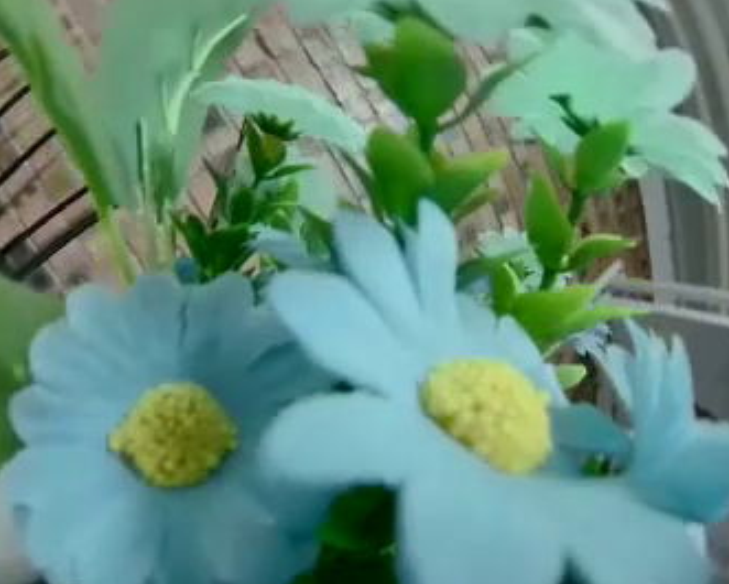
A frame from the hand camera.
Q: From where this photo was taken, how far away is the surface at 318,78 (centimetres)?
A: approximately 55.5 cm
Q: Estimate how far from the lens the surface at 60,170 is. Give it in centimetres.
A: approximately 38.2 cm
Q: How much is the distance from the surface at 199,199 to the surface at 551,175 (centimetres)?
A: approximately 81.8 cm
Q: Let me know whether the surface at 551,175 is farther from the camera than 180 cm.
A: no
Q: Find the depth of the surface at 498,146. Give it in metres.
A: approximately 0.739 m
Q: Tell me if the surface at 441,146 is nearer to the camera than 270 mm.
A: no
